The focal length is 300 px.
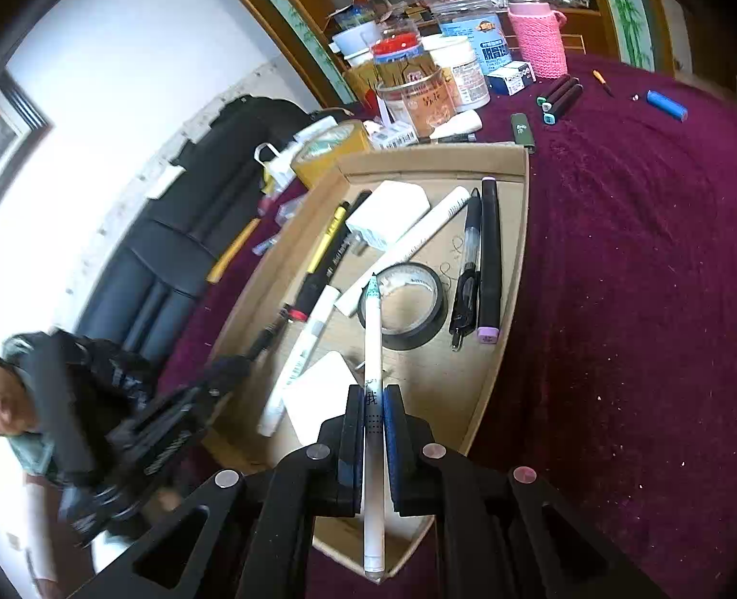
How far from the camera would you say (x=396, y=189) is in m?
0.24

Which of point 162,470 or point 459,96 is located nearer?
point 162,470

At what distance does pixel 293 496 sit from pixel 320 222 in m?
0.28

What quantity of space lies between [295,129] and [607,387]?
4.969 ft

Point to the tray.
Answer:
(516,235)

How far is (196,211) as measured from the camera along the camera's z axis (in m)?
0.99

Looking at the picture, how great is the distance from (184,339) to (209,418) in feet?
0.82

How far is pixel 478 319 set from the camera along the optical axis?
0.17m

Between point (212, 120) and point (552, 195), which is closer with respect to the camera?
point (552, 195)

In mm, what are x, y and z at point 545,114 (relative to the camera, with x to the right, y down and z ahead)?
(203, -217, 246)

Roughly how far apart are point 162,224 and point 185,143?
18.46 inches

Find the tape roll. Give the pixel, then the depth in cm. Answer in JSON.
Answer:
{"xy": [401, 305], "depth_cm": 20.6}

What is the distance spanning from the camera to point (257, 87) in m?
1.29

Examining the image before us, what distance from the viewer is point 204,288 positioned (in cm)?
100.6

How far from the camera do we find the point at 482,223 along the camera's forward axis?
0.664ft

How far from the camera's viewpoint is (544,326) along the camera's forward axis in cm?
15.5

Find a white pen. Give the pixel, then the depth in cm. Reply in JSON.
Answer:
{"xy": [373, 331], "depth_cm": 14.0}

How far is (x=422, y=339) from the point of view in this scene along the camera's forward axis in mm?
179

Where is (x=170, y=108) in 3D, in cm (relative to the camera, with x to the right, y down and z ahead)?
(-96.3, -96.0, 97.4)

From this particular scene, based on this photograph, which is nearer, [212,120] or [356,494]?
[356,494]
